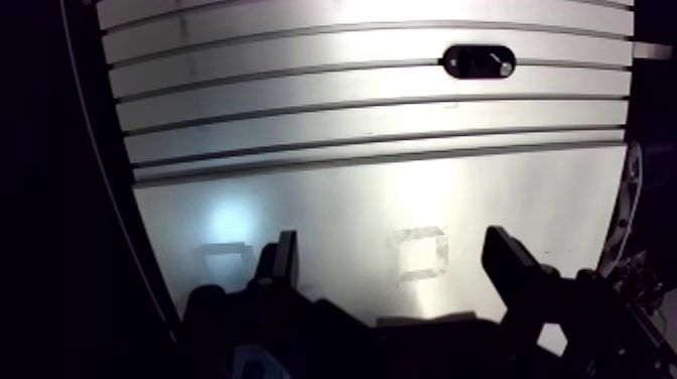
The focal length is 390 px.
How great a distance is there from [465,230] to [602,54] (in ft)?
1.175

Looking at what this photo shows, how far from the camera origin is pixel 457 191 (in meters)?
0.535

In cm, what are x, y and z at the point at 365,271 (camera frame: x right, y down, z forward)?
(6.4, 12.1, 59.1)

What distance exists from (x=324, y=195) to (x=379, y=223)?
9.1cm

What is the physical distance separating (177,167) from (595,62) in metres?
0.648

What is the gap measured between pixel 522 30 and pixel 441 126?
0.181 m

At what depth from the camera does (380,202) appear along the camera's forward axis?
0.540 m

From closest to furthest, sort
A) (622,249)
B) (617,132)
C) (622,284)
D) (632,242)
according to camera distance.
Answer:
(617,132) < (622,249) < (622,284) < (632,242)

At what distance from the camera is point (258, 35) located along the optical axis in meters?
0.451

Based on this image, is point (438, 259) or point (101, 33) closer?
point (101, 33)

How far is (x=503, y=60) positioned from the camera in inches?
17.65

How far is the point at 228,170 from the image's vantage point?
1.719ft

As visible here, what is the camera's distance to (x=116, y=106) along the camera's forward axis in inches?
18.85

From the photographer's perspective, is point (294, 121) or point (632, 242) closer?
point (294, 121)

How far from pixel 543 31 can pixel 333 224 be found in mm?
412

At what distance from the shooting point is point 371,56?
46.2cm

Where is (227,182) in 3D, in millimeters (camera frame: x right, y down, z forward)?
(-132, -14, 519)

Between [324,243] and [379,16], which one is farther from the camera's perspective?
[324,243]

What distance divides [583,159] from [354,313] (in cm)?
45.9

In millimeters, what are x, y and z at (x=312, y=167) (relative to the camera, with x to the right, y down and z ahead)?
(-15, -34, 516)

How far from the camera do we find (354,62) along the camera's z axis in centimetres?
47.0

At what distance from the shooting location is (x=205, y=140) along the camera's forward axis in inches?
19.90

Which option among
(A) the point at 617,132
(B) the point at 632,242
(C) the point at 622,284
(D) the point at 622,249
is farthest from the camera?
(B) the point at 632,242
